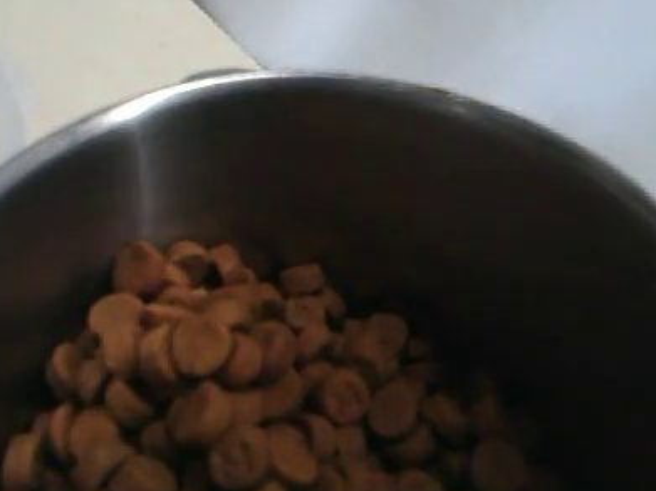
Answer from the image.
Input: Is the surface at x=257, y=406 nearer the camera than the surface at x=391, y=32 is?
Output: Yep
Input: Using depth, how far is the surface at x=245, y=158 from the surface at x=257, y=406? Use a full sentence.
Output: The Euclidean distance from the surface at x=245, y=158 to the surface at x=257, y=406 measures 46 millimetres.
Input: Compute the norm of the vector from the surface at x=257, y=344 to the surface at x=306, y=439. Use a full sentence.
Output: The straight-line distance between the surface at x=257, y=344 and the surface at x=306, y=439 is 19 millimetres.
